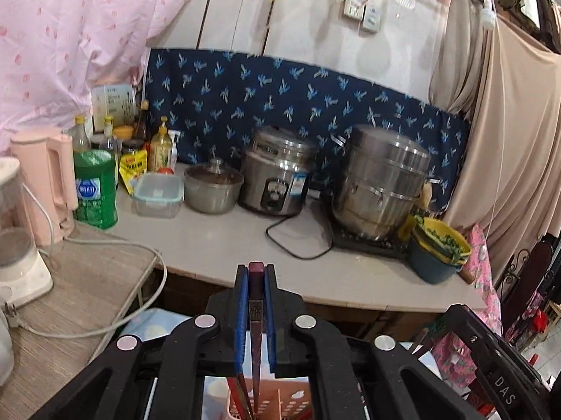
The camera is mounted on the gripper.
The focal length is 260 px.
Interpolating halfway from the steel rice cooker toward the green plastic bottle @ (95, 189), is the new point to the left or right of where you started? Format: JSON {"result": "left"}
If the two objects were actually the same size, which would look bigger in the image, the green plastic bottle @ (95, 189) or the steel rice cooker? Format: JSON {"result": "the green plastic bottle"}
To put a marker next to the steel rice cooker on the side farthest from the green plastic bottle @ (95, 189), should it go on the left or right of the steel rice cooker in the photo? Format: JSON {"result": "right"}
